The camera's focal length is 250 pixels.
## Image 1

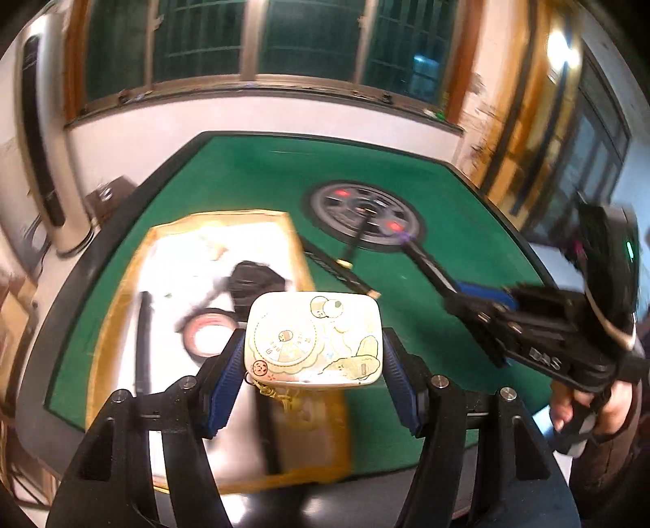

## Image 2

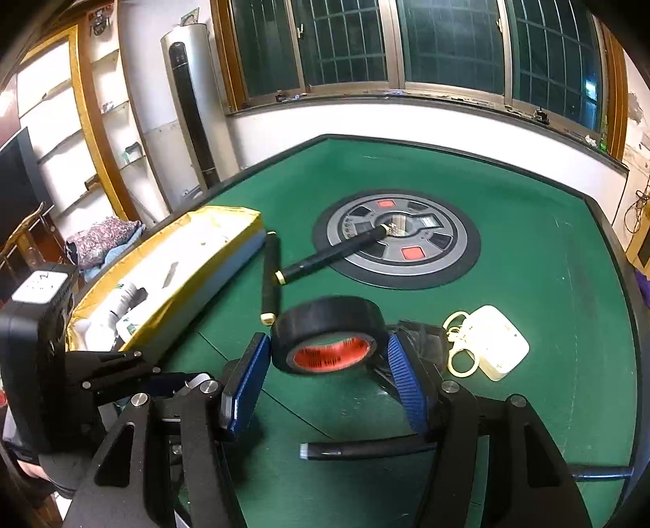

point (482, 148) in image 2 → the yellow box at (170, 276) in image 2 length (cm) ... 134.7
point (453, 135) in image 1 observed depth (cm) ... 130.5
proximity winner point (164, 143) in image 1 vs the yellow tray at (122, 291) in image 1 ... yellow tray at (122, 291) in image 1
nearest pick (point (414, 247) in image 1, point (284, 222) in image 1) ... point (414, 247) in image 1
